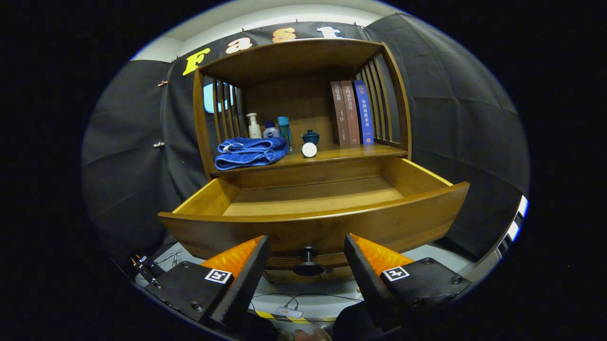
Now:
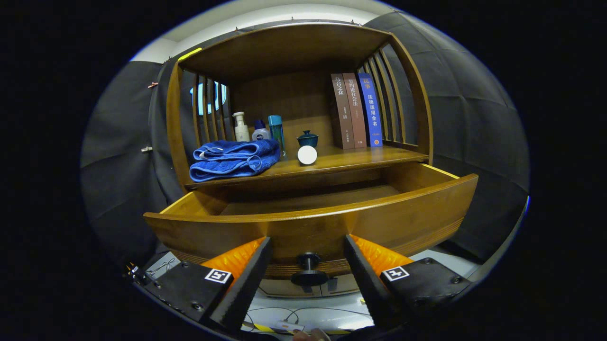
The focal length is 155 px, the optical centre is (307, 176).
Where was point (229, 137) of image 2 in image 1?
[242, 134]
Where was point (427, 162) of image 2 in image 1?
[406, 157]
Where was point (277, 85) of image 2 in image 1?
[284, 88]
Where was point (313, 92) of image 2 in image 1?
[316, 95]
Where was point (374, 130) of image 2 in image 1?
[367, 130]
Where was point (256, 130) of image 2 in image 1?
[267, 129]
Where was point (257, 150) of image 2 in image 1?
[271, 145]
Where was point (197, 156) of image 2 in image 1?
[221, 150]
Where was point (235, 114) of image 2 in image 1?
[249, 115]
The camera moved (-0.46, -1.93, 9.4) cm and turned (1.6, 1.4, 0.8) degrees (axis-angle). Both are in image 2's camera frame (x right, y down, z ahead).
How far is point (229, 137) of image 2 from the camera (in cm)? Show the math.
Match in image 1: (242, 134)
Lens distortion: too large to triangulate
Estimated depth ≈ 51.3 cm
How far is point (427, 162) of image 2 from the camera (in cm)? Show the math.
Match in image 1: (406, 157)
Lens distortion: too large to triangulate
Estimated depth ≈ 25.2 cm
